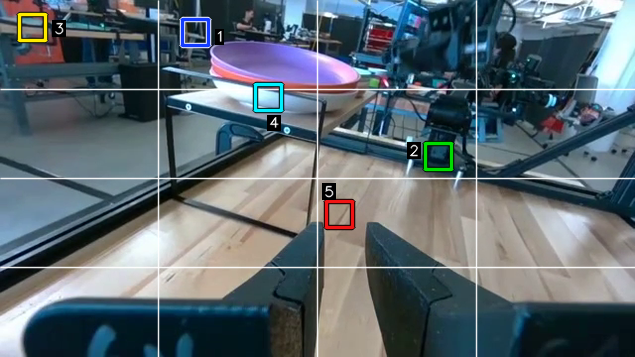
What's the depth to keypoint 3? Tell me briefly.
It's about 261.7 centimeters away.

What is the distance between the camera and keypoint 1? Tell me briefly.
Close to 440.6 centimeters.

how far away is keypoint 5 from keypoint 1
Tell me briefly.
My estimate is 477.7 centimeters.

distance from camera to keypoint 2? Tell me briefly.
72.5 centimeters, roughly.

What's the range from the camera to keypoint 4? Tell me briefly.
The camera is 34.4 centimeters from keypoint 4.

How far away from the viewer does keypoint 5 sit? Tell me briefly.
It's about 48.7 centimeters away.

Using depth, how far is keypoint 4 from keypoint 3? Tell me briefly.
My estimate is 344.5 centimeters.

